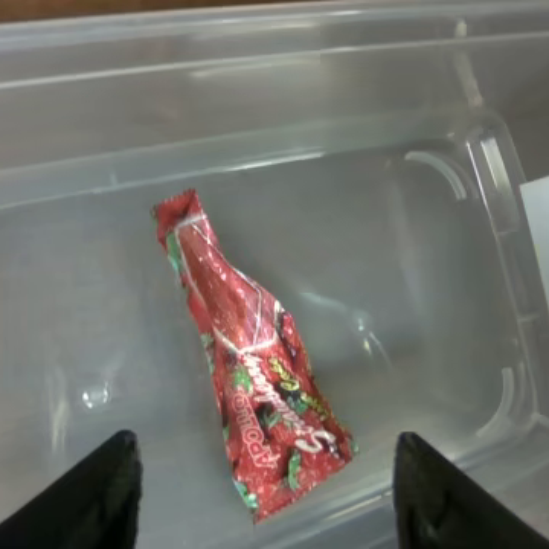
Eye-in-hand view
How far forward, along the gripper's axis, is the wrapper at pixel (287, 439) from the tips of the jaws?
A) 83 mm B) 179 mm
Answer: A
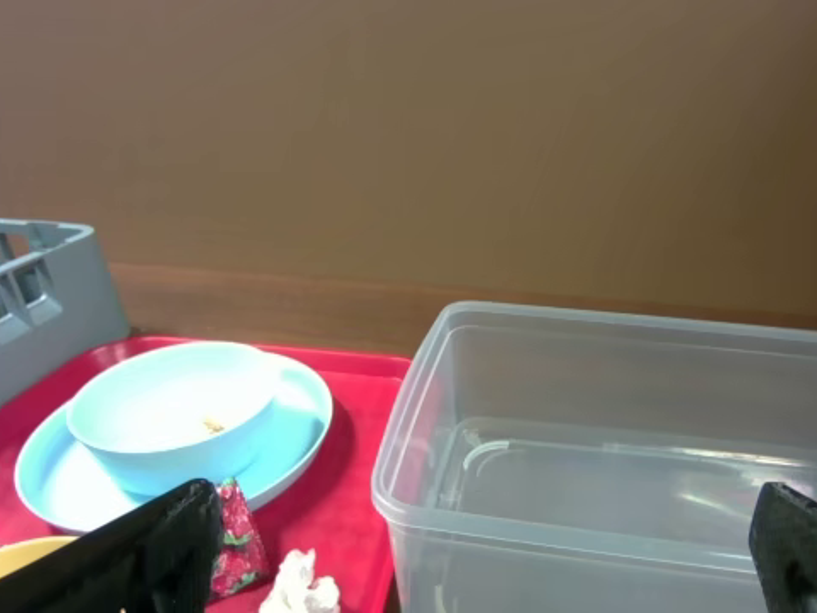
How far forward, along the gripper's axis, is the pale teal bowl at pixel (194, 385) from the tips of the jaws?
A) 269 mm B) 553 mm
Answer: A
